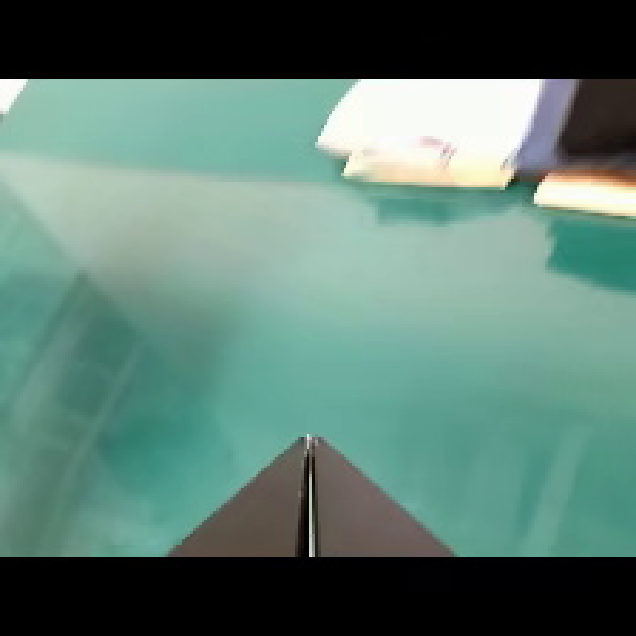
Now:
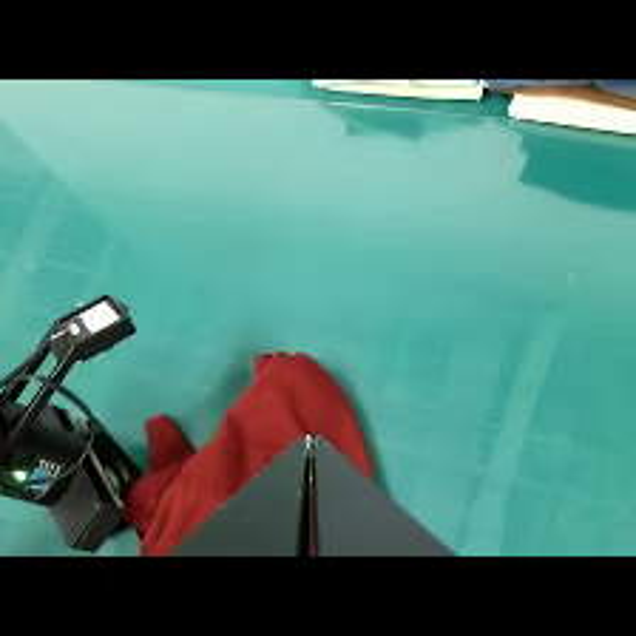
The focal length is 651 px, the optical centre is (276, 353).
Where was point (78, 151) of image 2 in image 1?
[114, 232]
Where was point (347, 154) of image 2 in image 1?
[375, 237]
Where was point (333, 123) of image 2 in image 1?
[361, 208]
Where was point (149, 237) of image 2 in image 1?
[177, 311]
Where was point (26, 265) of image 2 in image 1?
[56, 336]
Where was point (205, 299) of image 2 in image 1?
[230, 372]
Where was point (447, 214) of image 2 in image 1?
[474, 294]
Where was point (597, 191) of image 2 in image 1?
[626, 274]
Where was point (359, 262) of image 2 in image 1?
[385, 339]
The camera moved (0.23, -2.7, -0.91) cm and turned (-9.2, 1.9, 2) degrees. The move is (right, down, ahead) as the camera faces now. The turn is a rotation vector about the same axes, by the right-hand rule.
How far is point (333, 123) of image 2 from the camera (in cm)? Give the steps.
Match in image 1: (361, 208)
Lens distortion: small
Without the rotation = (361, 208) rotated by (9.2, -1.9, -2) degrees = (336, 91)
Shift in y = 91 - 123 = -32 px
Pixels from centre = 91 - 353 = -262 px
Depth = (focal length · move down - pixels from centre · move ahead) / shift = (651 · (-2.7) - (-262) · (-0.91)) / (-32) = (-1757.7 - 238.42) / (-32) = -1996.12 / (-32) = 62.4 cm
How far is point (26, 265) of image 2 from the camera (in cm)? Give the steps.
Match in image 1: (56, 336)
Lens distortion: small
Without the rotation = (56, 336) rotated by (9.2, -1.9, -2) degrees = (25, 238)
Shift in y = 238 - 265 = -27 px
Pixels from centre = 238 - 353 = -115 px
Depth = (focal length · move down - pixels from centre · move ahead) / shift = (651 · (-2.7) - (-115) · (-0.91)) / (-27) = (-1757.7 - 104.65) / (-27) = -1862.35 / (-27) = 69.0 cm
